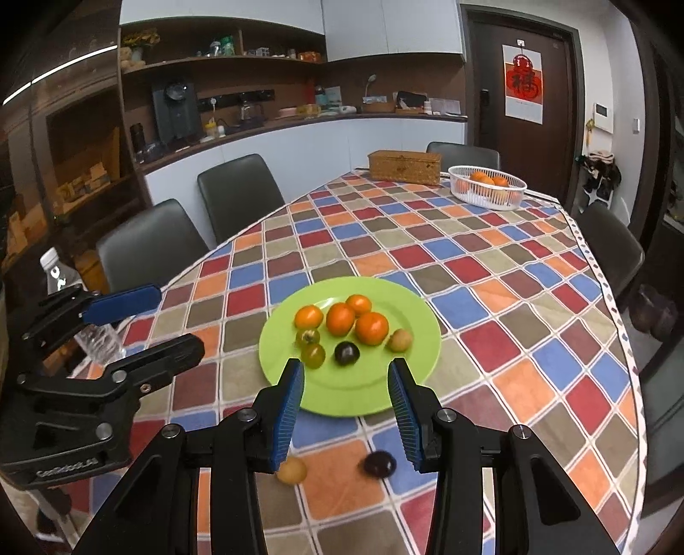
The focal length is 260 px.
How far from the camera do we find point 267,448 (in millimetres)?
68

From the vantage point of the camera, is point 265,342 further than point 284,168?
No

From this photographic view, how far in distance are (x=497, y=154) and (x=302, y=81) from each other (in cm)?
175.5

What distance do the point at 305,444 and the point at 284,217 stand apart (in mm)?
589

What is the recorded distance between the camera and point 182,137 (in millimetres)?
1032

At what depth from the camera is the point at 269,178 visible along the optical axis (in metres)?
1.136

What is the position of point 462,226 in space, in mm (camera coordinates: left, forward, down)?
(-273, 561, -158)

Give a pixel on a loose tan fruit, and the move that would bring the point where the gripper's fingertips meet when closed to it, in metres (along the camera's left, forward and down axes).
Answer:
(291, 470), offset (0.048, 0.058, 0.116)

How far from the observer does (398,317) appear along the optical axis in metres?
0.342

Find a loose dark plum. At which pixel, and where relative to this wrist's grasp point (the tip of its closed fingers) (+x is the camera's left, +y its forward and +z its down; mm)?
(380, 463), offset (-28, 60, 107)

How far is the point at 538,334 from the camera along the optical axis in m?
0.297

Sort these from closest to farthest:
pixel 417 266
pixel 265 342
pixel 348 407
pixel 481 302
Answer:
pixel 348 407 → pixel 265 342 → pixel 481 302 → pixel 417 266

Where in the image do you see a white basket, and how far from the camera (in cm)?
(487,187), 59.0 cm

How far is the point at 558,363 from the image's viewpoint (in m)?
0.255

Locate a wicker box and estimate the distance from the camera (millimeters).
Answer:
(404, 166), 824 millimeters

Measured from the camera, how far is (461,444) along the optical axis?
6.4cm

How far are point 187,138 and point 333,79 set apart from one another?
1455 mm

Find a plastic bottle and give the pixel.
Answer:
(101, 343)

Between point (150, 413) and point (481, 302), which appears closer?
point (150, 413)

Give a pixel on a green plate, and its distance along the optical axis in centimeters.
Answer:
(355, 401), 24.6 centimeters

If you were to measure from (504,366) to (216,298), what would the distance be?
45.5cm

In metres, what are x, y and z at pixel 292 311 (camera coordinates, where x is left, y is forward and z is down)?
(0.074, 0.358, 0.023)

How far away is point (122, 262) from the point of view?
2.070 ft
